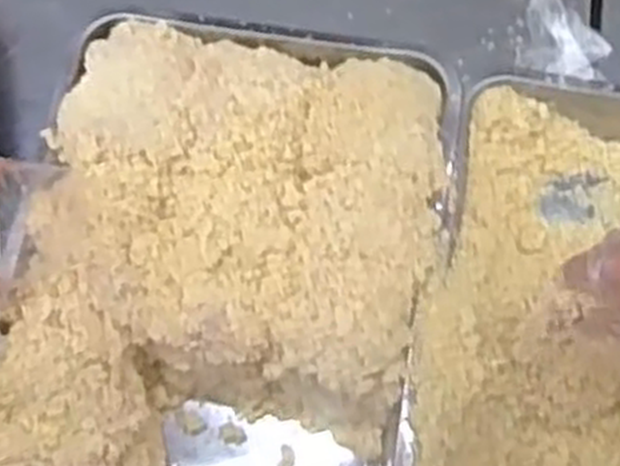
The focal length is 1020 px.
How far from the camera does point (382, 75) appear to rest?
0.709m

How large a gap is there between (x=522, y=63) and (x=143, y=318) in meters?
0.351

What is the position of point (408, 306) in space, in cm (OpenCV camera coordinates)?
(6.3, 4.7, 64.6)

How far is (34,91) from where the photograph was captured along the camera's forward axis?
2.650ft

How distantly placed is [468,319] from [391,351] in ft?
0.188

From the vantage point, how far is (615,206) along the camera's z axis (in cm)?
73.1

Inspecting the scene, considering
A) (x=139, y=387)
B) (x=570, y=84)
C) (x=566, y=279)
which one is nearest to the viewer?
(x=566, y=279)

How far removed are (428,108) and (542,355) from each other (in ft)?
0.607

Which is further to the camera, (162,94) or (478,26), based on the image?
(478,26)

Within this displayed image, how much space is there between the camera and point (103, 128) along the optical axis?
699mm

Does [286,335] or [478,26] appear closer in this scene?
[286,335]

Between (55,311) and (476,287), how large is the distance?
0.270m

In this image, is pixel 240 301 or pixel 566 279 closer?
pixel 566 279

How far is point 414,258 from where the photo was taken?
65.4cm

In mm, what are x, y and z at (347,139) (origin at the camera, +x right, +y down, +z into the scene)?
(25, -63, 687)

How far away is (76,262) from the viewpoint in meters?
0.665

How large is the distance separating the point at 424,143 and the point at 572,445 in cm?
22.1

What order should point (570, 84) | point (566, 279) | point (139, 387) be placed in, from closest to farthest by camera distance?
point (566, 279) < point (139, 387) < point (570, 84)

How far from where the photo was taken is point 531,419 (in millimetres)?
648

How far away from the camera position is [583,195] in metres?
0.735

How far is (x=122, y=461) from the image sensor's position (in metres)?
0.626

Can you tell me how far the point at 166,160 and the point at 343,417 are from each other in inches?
8.15

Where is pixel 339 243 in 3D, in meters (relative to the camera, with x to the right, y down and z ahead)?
(0.019, 0.007, 0.649)
